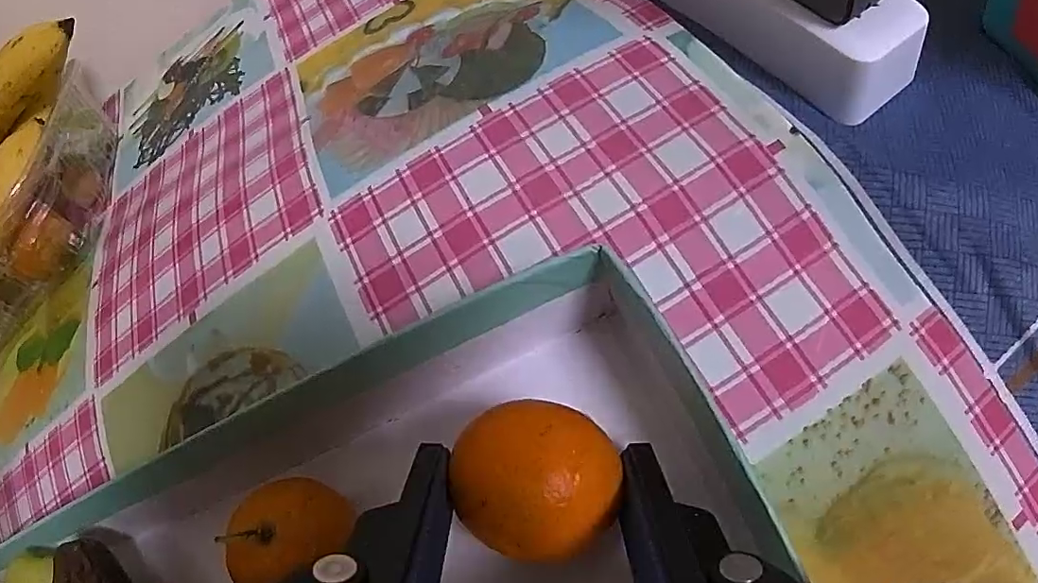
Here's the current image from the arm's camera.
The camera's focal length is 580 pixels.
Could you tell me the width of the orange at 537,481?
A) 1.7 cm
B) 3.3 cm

B

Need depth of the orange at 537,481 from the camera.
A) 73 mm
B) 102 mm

B

